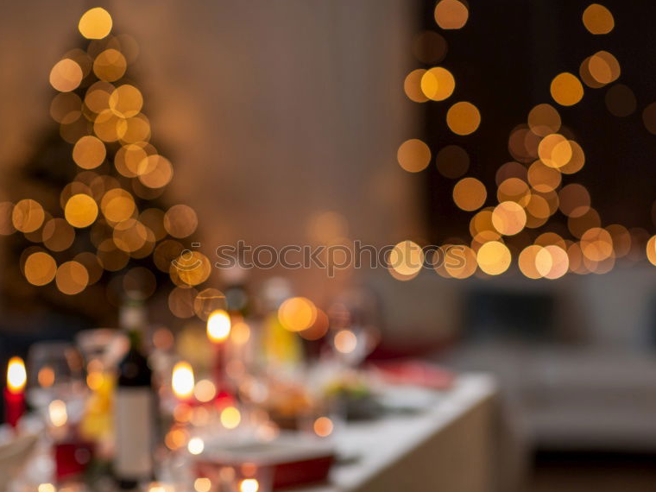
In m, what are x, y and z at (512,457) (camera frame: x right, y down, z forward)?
(0.47, 0.54, 5.12)

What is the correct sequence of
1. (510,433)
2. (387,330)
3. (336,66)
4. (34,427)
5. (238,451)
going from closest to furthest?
1. (238,451)
2. (34,427)
3. (510,433)
4. (387,330)
5. (336,66)

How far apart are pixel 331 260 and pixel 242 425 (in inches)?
293

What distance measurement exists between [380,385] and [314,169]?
6.24 m

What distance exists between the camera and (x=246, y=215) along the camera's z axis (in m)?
11.4

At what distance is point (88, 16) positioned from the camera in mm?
10788

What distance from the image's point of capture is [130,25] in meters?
11.2

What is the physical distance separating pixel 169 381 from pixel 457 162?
7603 millimetres

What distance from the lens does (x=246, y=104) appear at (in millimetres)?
11400

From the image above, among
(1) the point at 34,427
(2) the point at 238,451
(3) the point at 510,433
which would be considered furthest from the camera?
(3) the point at 510,433

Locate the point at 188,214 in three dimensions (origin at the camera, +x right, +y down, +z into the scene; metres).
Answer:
(-0.76, -0.17, 11.02)

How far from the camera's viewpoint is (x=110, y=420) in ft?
9.90

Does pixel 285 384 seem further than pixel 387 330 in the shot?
No

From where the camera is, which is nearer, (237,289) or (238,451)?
(238,451)

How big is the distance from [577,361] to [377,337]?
989 mm

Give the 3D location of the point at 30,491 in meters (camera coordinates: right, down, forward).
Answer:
(-0.44, 0.36, 2.97)

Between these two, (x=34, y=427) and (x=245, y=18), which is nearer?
(x=34, y=427)

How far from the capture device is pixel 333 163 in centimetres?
1118

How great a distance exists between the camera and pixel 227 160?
37.5ft

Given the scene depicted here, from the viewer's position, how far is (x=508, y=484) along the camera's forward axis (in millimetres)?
5132

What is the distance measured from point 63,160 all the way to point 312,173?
1.87 meters

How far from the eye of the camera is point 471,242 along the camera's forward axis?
35.4 ft

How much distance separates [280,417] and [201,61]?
7700 mm
